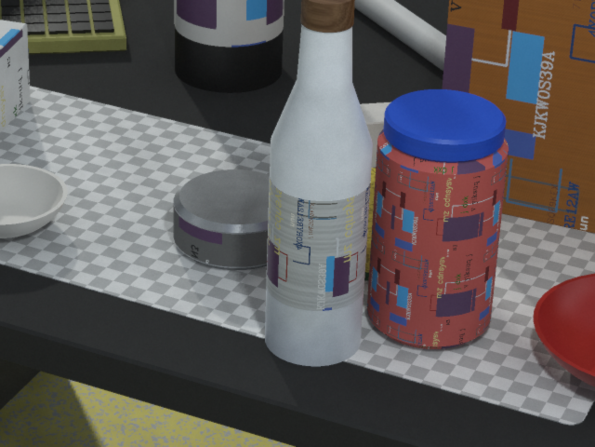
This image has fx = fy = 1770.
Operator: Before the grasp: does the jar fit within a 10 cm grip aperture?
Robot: yes
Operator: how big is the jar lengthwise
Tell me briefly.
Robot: About 16.0 cm, I think.
